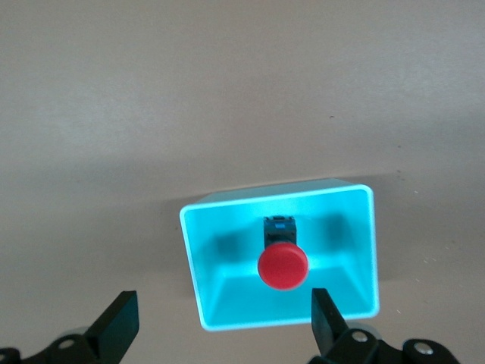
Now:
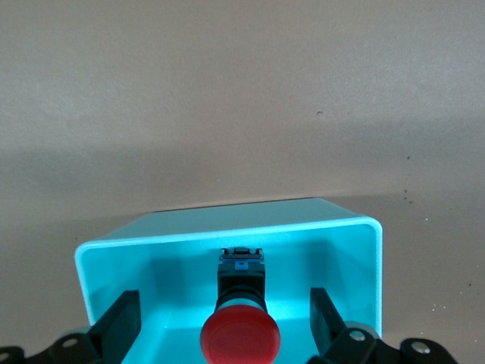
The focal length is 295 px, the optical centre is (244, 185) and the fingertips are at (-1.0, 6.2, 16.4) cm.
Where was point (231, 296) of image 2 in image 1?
[275, 241]
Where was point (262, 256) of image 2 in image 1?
[294, 220]
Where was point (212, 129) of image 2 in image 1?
[255, 132]
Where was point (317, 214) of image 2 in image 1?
[329, 185]
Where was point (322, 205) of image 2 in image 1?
[334, 181]
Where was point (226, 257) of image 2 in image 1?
[268, 221]
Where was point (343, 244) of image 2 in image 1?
[350, 210]
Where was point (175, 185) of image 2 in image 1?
[230, 172]
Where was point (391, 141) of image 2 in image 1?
[385, 135]
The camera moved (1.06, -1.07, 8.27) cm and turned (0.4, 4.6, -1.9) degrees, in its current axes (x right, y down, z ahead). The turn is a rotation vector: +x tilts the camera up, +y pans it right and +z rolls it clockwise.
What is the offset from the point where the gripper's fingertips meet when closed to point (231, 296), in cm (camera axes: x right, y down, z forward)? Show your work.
Same point in image 1: (275, 241)
Lens distortion: small
Corrected for the turn = (275, 241) rotated by (-0.4, -4.6, 1.9) degrees = (249, 243)
Shift in y = 243 - 296 = -53 px
Pixels from centre = 243 - 185 = 58 px
Depth = (focal length * move down - pixels from centre * move ahead) / shift = (295 * (-1.07) - 58 * 8.27) / (-53) = (-315.65 - 479.66) / (-53) = -795.31 / (-53) = 15.0 cm
Right of the camera = (x - centre x) * depth / focal length = (231 - 244) * 15.0 / 295 = -0.7 cm
Down from the camera = (y - centre y) * depth / focal length = (296 - 185) * 15.0 / 295 = 5.6 cm
From the fingertips = (right, down, depth) - fingertips = (-0.7, 5.6, 15.0) - (-1.0, 6.2, 16.4) = (0.3, -0.6, -1.4) cm
Would closing now pinch that exact spot? yes
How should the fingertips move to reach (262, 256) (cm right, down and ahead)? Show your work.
Same point in image 1: (294, 220)
Lens distortion: small
Corrected for the turn = (294, 220) rotated by (-0.4, -4.6, 1.9) degrees = (269, 223)
Shift in y = 223 - 256 = -33 px
Pixels from centre = 223 - 185 = 38 px
Depth = (focal length * move down - pixels from centre * move ahead) / shift = (295 * (-1.07) - 38 * 8.27) / (-33) = (-315.65 - 314.26) / (-33) = -629.91 / (-33) = 19.1 cm
Right of the camera = (x - centre x) * depth / focal length = (262 - 244) * 19.1 / 295 = 1.2 cm
Down from the camera = (y - centre y) * depth / focal length = (256 - 185) * 19.1 / 295 = 4.6 cm
From the fingertips = (right, down, depth) - fingertips = (1.2, 4.6, 19.1) - (-1.0, 6.2, 16.4) = (2.2, -1.6, 2.7) cm
Would closing now pinch that exact spot? no
